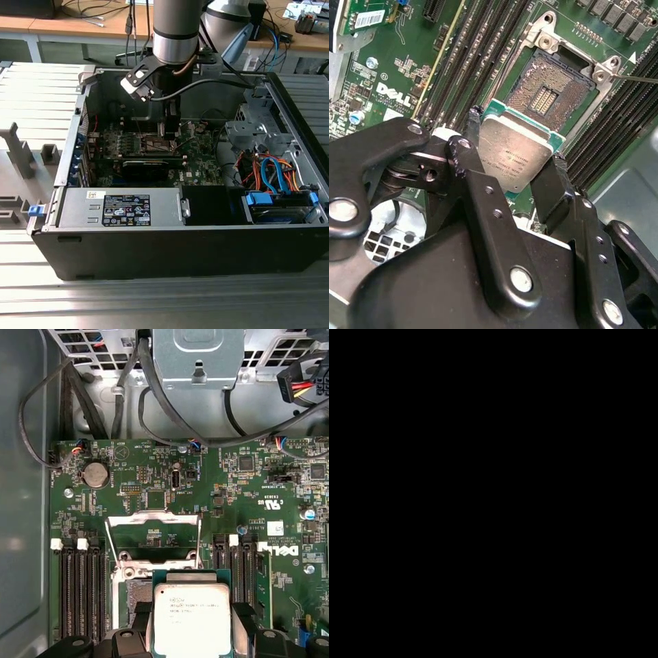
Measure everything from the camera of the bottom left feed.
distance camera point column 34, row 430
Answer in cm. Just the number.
20.9
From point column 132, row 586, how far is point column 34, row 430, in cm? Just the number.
14.3
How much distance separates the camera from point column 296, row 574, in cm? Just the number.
21.3
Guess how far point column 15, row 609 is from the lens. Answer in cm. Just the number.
18.2
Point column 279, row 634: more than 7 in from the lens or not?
No
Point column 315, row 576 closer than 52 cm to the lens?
Yes
